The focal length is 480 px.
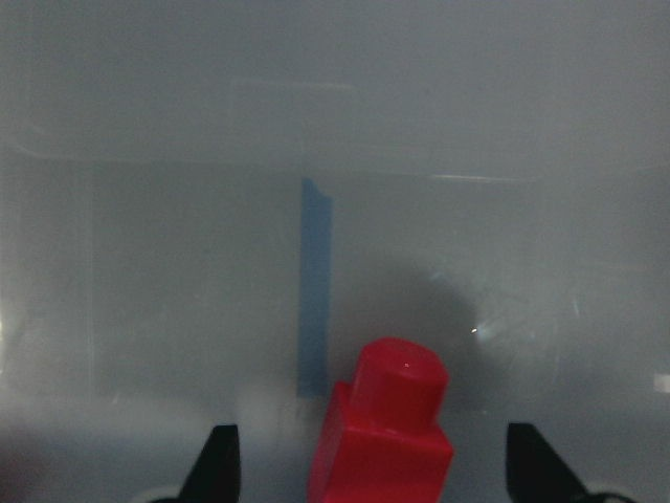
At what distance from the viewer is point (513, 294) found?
0.16 m

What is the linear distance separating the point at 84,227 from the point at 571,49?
0.16 meters

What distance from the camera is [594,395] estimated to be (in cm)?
17.2

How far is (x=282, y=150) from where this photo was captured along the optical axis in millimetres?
151

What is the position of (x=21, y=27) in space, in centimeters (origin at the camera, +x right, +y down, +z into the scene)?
(-9.2, -6.5, 13.9)

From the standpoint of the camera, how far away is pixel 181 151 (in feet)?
0.49

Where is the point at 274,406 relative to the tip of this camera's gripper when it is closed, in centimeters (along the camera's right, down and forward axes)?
(-3.3, -0.7, 0.2)

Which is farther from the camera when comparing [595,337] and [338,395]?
[595,337]

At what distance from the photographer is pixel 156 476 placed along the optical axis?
0.532ft

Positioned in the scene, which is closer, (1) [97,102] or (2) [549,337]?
(1) [97,102]

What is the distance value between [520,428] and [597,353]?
0.05 metres

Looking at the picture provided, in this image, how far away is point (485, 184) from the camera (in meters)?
0.16

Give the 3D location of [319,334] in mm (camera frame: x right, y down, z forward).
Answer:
(-6, 28, 160)

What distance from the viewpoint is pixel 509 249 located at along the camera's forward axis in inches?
6.37

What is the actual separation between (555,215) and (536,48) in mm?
54

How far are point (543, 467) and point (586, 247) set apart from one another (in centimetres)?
7.8

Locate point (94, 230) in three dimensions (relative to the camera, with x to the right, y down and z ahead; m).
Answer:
(-0.075, -0.007, 0.149)

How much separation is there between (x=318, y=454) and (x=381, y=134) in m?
0.10

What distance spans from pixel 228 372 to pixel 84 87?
0.322 ft

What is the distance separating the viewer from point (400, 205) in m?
0.16

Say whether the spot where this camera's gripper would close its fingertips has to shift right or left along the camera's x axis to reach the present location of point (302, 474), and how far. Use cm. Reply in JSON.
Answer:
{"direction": "left", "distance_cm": 2.5}

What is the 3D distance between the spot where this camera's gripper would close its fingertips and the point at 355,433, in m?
0.04

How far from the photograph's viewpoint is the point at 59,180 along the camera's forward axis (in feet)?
0.48

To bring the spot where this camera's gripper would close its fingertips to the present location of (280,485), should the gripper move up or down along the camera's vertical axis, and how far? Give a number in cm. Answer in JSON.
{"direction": "down", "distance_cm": 2.2}
